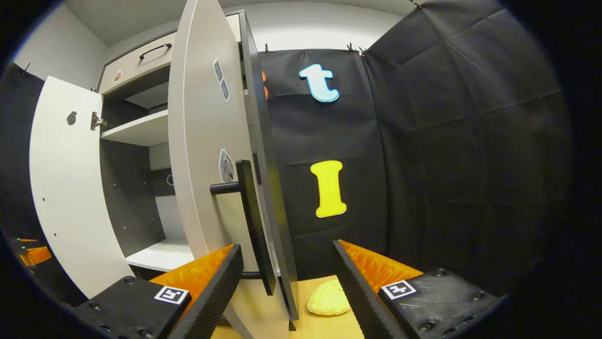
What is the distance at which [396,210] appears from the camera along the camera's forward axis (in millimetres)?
885

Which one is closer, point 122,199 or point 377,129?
point 122,199

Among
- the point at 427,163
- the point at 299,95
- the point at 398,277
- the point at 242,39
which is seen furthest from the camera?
the point at 299,95

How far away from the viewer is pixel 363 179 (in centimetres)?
95.3

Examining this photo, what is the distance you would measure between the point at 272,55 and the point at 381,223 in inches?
50.42

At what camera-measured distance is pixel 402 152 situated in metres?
0.85

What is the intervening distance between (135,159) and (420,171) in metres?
1.15

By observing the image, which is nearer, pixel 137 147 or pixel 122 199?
pixel 122 199

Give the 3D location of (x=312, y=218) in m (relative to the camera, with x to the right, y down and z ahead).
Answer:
(0.061, 0.271, 0.936)

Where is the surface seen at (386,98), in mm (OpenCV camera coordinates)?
(463, -411, 903)

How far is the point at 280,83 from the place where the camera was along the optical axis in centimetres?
99.7

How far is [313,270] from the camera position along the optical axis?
0.93 metres

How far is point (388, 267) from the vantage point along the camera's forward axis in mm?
96

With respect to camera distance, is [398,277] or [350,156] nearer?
[398,277]

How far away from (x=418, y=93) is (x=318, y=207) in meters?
0.77

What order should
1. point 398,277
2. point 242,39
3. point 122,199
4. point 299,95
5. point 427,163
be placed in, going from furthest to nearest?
1. point 299,95
2. point 427,163
3. point 122,199
4. point 242,39
5. point 398,277

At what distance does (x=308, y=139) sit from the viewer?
0.97 m

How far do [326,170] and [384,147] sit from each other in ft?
1.11

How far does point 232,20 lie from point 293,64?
0.75 meters

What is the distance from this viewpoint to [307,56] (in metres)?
1.04

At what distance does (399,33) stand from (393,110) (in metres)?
0.48

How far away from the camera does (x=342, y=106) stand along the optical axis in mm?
995

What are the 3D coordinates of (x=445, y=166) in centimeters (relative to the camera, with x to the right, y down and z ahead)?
(58.7, -0.2, 63.0)
